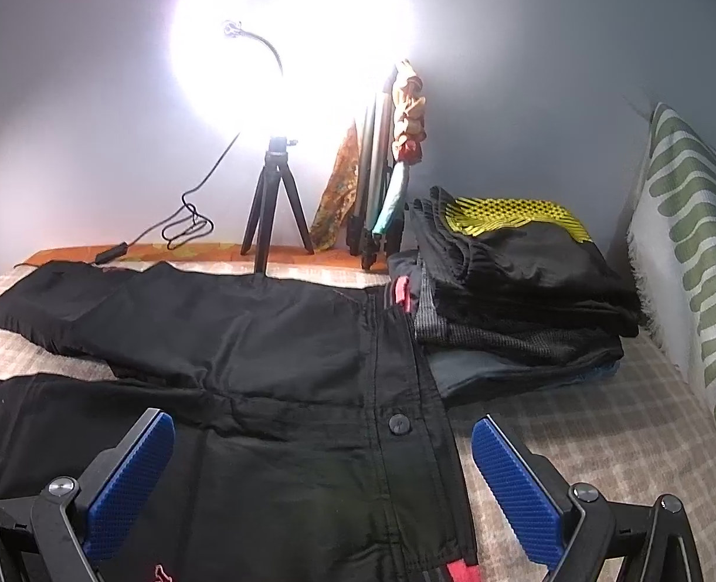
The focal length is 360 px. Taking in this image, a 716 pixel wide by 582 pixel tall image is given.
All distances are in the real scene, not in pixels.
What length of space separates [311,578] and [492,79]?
64.1cm

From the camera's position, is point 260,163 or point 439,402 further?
point 260,163

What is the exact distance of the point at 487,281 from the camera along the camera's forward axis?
0.312m

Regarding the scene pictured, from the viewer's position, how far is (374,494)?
228 millimetres

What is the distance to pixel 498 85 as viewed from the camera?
479 mm

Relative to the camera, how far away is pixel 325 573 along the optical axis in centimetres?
17.0

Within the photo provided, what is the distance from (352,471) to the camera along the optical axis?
0.245m

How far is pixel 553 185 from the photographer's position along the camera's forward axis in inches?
22.34

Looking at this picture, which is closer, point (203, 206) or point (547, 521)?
point (547, 521)

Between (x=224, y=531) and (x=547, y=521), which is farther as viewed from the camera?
(x=224, y=531)

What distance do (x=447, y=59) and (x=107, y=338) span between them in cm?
58.0

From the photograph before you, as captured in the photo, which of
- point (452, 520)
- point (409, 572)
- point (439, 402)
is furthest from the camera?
point (439, 402)

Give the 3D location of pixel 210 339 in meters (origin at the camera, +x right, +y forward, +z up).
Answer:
(-0.147, 0.339, -0.049)

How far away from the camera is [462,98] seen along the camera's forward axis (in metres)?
0.491

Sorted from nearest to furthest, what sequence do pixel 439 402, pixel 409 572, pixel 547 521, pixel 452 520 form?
pixel 547 521 → pixel 409 572 → pixel 452 520 → pixel 439 402

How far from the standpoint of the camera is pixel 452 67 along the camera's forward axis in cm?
46.4

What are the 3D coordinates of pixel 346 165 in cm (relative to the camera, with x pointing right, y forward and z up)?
(-1.5, 53.1, 19.2)

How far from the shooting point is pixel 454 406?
0.308 meters

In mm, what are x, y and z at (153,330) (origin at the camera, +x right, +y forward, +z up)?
(-210, 328, -39)

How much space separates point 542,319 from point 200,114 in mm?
520

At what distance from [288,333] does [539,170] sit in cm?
50.5

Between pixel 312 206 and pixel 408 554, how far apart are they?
0.494 metres

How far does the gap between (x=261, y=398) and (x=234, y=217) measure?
35.2 cm
